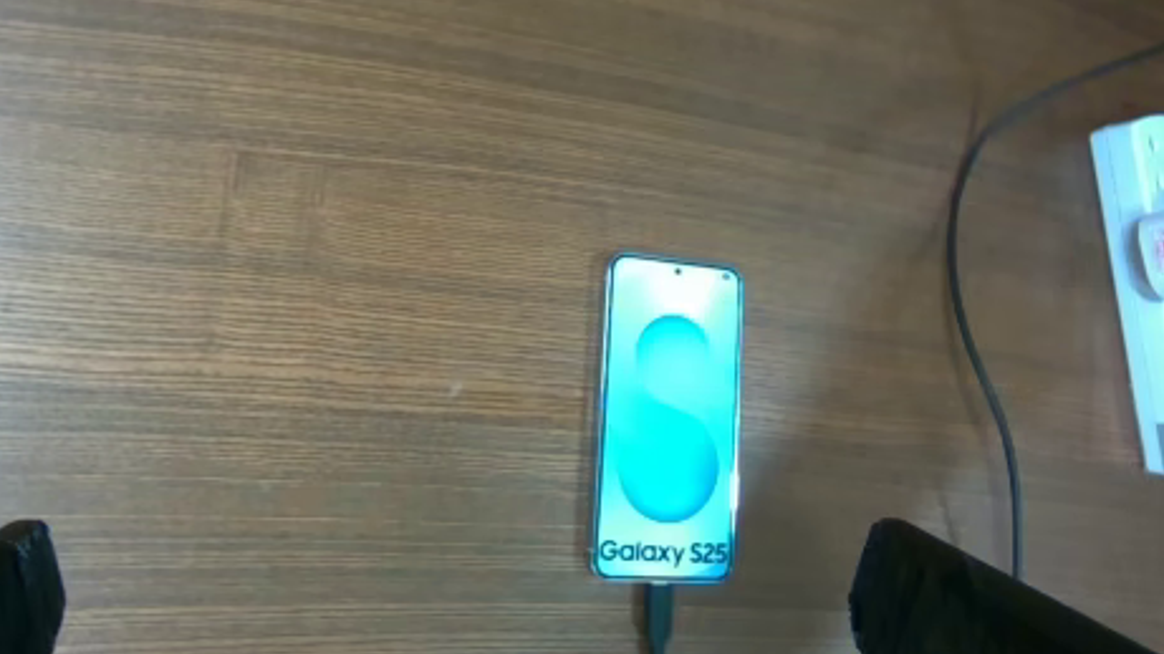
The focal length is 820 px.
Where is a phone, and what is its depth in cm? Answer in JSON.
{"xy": [672, 314], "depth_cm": 38.3}
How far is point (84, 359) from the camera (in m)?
0.317
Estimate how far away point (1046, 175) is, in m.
0.474
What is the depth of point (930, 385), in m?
0.431
